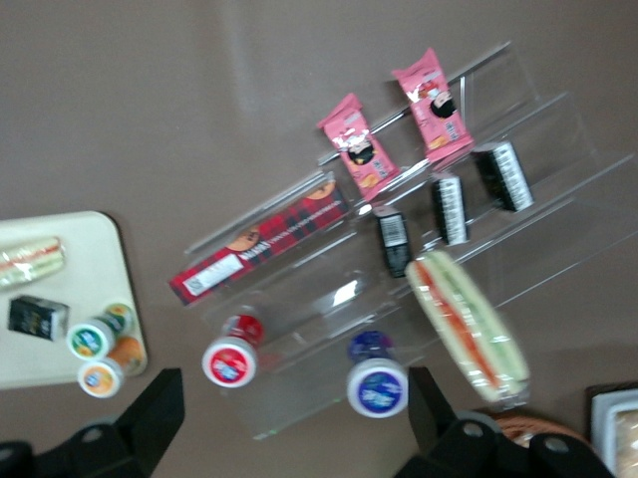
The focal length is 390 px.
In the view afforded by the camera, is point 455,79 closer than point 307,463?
Yes

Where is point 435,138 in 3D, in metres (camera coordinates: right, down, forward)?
(0.136, -0.123, 0.467)

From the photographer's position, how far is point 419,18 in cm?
49.7

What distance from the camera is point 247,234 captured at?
0.450 meters

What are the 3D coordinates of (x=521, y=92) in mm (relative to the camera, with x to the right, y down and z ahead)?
(267, -199, 513)

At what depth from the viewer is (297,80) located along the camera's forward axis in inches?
20.30

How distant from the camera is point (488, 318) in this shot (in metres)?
0.351

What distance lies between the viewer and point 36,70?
0.519 m

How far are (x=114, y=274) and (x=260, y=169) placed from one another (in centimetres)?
27.5

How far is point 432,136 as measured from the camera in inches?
18.37

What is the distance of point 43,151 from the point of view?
1.779 ft

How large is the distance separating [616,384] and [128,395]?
78.4cm

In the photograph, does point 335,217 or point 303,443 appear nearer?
point 335,217

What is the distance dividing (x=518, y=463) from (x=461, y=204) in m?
0.342

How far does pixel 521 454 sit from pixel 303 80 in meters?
0.506

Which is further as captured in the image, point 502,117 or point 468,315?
point 502,117

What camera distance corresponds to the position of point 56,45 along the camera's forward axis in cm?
51.2
